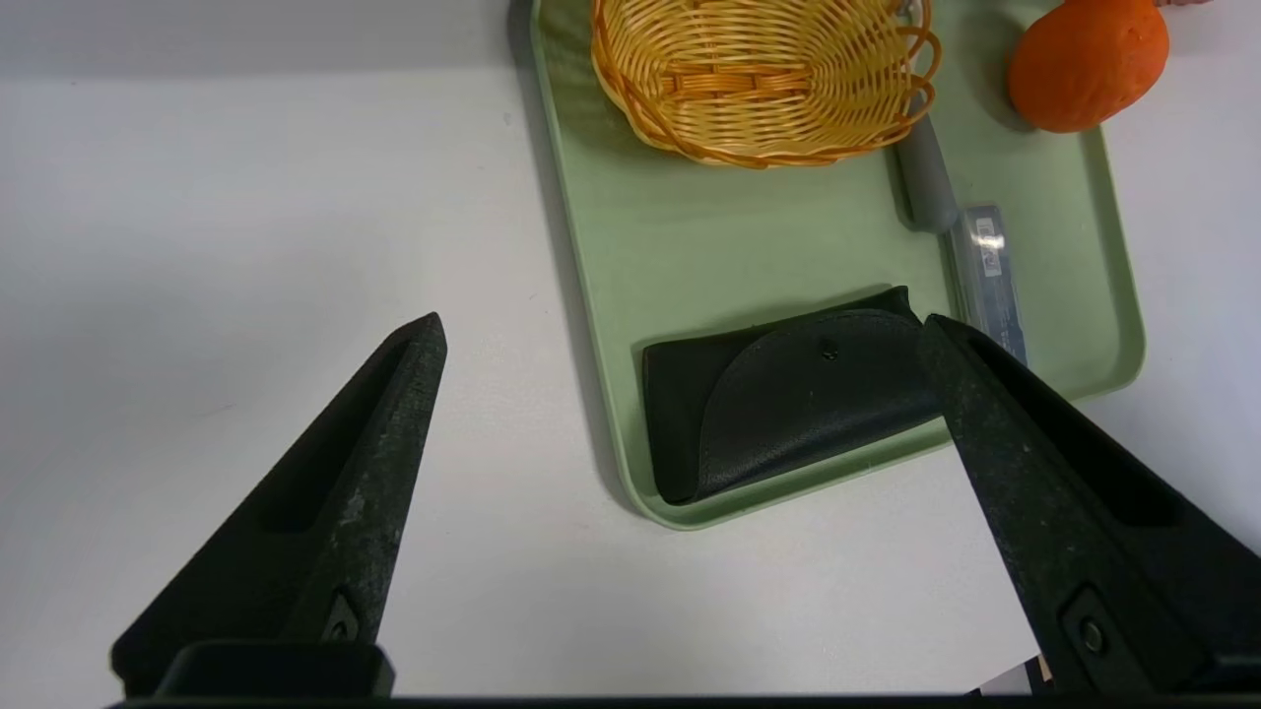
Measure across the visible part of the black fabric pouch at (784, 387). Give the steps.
Actual span: about 6.6 cm
Edges: (769, 324), (803, 466)
Apparent span = sqrt((803 - 769)^2 + (466 - 324)^2) = 146 px
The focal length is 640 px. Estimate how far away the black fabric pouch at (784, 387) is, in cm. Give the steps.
Depth = focal length * actual span / apparent span = 640 * 6.6 / 146 = 28.9 cm
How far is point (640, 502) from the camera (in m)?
0.281
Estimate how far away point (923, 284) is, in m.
0.362
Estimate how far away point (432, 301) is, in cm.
27.0
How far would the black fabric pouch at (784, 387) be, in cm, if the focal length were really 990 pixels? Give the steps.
Depth = focal length * actual span / apparent span = 990 * 6.6 / 146 = 44.8 cm
